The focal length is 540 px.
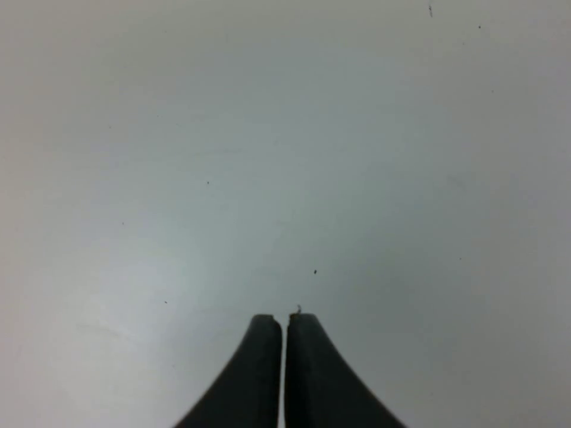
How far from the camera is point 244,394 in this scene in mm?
81

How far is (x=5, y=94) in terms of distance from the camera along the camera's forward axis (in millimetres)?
214

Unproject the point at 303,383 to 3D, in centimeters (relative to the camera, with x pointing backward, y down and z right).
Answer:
(-8.5, 2.7, 0.3)

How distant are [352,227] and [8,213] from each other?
0.14m

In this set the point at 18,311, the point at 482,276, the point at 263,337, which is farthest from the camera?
the point at 482,276

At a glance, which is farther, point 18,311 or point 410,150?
point 410,150

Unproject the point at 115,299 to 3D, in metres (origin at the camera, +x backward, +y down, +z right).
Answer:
(-0.210, 0.034, -0.067)

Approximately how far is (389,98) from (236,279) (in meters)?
0.10

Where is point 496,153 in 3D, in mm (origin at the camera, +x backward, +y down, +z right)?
(-236, -26, 92)

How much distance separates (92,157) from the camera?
0.21 m

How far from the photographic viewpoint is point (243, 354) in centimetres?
9.4

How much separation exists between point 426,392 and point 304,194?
0.10 m

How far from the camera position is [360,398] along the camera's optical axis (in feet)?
0.27

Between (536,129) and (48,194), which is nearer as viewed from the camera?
(48,194)

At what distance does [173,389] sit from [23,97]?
0.429ft

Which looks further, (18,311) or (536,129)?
(536,129)

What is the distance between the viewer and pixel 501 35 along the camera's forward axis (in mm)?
241

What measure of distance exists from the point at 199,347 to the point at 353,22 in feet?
0.50

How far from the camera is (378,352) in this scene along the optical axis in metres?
0.22

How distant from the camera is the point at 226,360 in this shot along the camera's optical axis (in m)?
0.21

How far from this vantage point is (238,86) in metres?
0.23

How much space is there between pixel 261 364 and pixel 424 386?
5.99 inches

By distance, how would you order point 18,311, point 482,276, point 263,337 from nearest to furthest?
point 263,337 < point 18,311 < point 482,276
